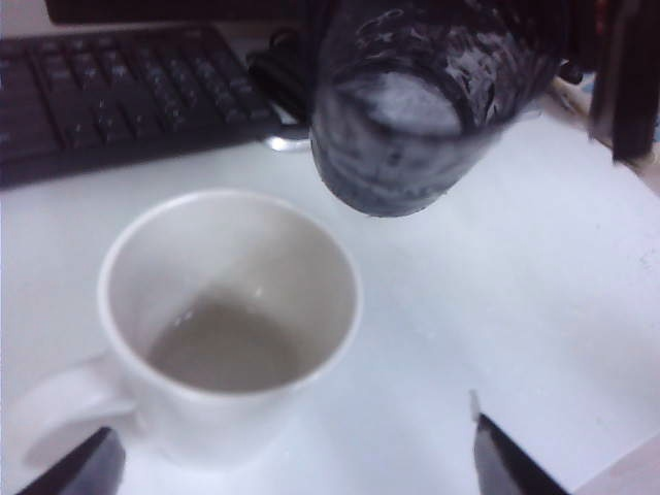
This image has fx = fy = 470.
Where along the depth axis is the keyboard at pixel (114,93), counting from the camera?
0.329 m

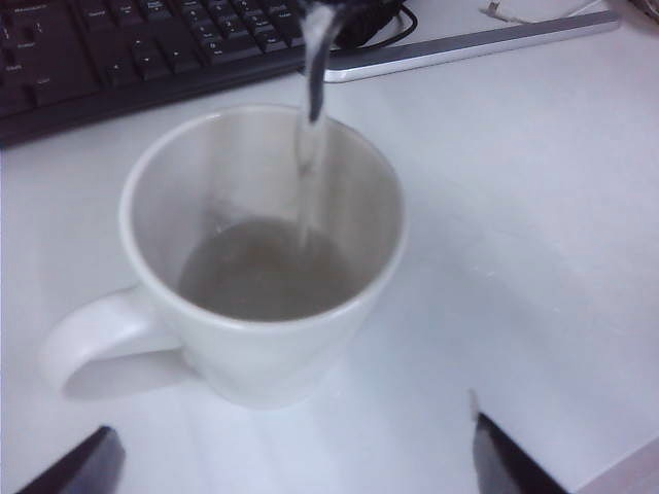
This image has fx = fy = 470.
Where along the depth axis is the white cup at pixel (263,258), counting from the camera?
0.223 m

